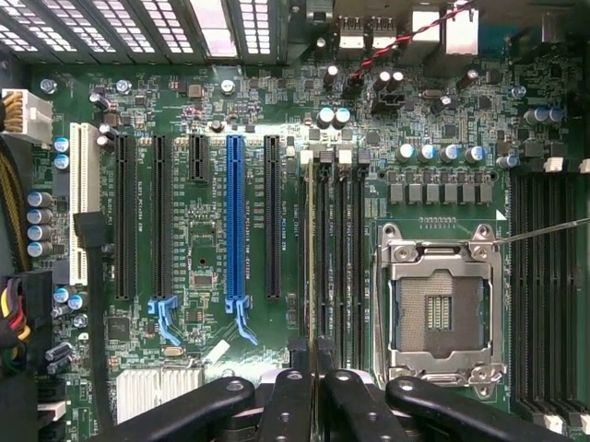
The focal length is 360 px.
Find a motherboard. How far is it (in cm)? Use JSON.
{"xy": [281, 203], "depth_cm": 20.7}
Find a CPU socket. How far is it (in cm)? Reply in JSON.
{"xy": [441, 315], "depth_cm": 20.8}
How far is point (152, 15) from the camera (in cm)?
15.8
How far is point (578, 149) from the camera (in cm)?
21.5
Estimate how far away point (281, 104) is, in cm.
20.8
